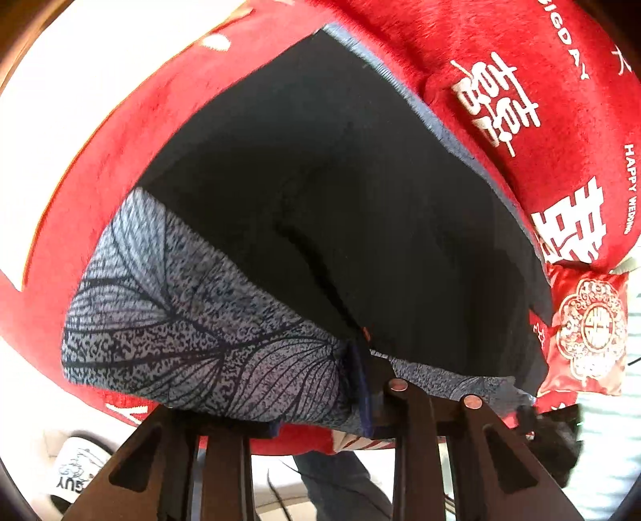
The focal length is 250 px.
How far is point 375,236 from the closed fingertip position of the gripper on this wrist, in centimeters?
6.8

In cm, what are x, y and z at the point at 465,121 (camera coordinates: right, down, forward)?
(24.2, -25.5, 30.8)

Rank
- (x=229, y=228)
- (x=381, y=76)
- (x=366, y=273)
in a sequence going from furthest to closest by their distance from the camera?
1. (x=381, y=76)
2. (x=366, y=273)
3. (x=229, y=228)

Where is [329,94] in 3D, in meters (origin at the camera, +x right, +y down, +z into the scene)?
(0.006, -0.132, 0.148)

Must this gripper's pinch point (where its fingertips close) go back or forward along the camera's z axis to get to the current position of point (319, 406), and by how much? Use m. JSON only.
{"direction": "back", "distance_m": 0.046}

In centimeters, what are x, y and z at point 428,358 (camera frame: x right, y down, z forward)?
(8.4, 6.7, 17.3)

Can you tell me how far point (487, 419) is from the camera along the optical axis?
5.7 centimetres

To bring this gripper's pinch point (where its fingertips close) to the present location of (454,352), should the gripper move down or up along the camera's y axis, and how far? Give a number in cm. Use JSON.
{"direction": "down", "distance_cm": 3.5}

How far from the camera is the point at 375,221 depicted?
151mm

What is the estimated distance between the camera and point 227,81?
11.4 centimetres

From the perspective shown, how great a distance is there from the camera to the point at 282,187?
0.118 m

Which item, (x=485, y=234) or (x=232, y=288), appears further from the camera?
(x=485, y=234)

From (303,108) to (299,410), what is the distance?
16.3 centimetres

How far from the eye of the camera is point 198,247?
0.087 m

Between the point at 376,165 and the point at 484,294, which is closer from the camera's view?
the point at 376,165

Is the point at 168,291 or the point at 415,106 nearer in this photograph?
the point at 168,291

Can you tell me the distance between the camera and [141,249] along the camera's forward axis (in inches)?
2.75

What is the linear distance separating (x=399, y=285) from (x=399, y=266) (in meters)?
0.013

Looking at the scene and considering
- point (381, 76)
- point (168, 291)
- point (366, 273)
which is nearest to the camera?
point (168, 291)

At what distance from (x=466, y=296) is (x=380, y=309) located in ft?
0.400

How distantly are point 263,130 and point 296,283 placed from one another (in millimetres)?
85

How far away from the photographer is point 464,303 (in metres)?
0.207

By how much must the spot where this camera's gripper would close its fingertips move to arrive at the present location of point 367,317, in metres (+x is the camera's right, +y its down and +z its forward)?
(0.027, -0.009, 0.009)

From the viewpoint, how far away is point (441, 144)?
0.260m

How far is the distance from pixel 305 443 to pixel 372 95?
0.299 meters

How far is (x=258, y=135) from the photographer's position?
0.114 metres

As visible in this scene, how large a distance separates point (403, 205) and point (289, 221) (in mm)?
98
